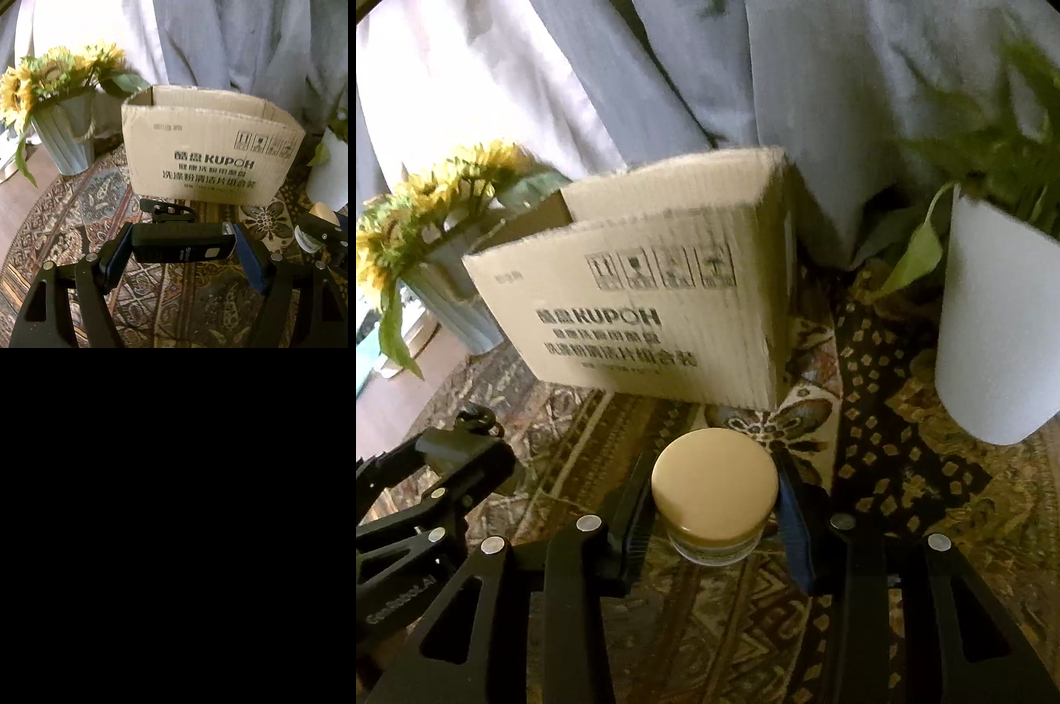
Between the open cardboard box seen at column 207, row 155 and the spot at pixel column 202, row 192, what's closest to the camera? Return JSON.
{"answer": "open cardboard box seen at column 207, row 155"}
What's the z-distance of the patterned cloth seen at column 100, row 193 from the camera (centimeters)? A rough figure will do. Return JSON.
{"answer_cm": 27}
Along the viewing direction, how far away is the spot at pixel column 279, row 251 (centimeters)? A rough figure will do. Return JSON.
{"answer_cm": 18}
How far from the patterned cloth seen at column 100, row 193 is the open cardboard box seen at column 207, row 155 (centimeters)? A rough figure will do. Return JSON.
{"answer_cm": 19}
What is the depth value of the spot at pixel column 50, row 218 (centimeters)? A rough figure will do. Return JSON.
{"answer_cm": 22}
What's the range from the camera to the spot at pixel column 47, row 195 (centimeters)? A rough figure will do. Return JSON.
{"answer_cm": 25}
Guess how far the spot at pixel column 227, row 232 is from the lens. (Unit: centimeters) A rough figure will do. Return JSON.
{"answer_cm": 10}
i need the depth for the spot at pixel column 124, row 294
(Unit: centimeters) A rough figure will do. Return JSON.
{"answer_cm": 14}
